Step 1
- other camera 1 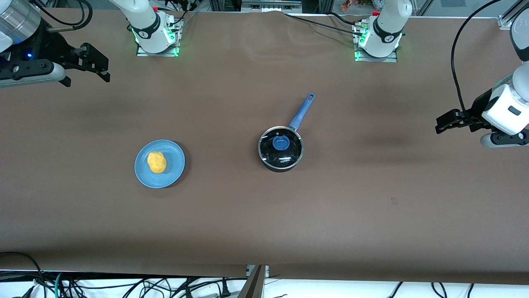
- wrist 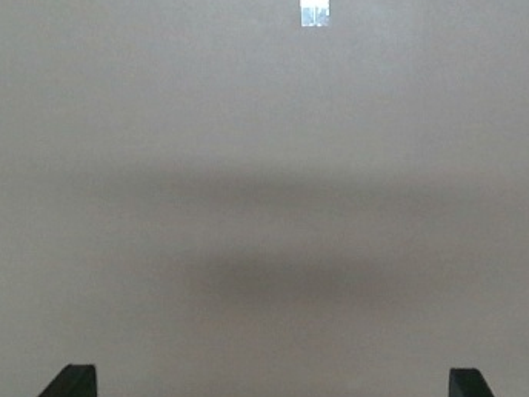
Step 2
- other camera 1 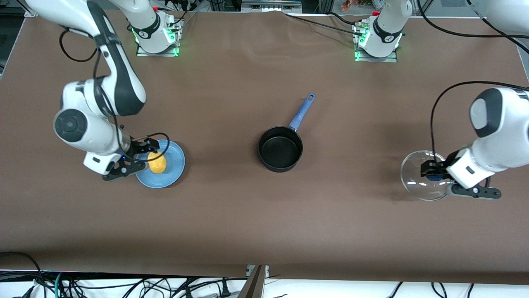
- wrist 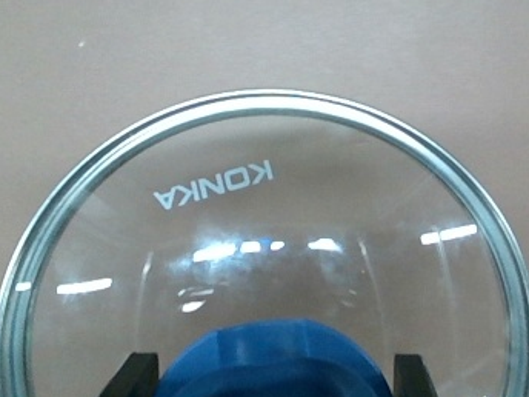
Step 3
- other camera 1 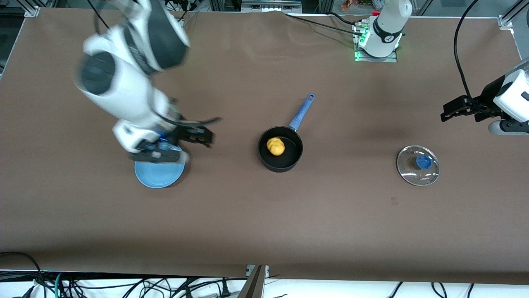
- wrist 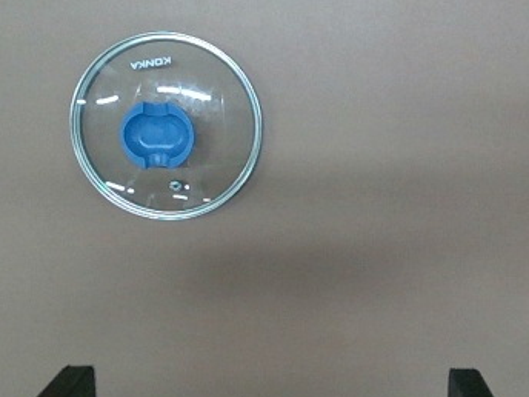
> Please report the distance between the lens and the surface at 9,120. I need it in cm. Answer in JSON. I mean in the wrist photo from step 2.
{"result_cm": 36.4}
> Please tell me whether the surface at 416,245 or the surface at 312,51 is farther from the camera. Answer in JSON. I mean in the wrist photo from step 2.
{"result": "surface at 312,51"}
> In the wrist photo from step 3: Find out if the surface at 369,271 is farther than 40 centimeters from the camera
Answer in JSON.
{"result": true}
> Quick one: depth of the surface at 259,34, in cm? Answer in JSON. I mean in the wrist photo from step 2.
{"result_cm": 34.6}
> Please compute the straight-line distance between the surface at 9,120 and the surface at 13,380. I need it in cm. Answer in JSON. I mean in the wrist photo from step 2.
{"result_cm": 20.6}
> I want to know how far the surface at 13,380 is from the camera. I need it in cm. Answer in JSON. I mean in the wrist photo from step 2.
{"result_cm": 20.1}
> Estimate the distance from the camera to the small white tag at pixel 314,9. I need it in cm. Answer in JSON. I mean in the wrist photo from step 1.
{"result_cm": 50.0}
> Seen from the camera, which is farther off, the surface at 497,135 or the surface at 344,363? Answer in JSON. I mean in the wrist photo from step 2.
{"result": "surface at 497,135"}
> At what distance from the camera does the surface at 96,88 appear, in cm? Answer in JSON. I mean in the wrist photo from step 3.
{"result_cm": 54.2}
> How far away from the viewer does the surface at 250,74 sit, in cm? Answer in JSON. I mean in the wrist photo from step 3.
{"result_cm": 53.4}
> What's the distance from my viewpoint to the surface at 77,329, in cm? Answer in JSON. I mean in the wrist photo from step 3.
{"result_cm": 60.3}
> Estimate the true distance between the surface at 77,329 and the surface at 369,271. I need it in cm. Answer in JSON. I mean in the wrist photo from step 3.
{"result_cm": 28.9}
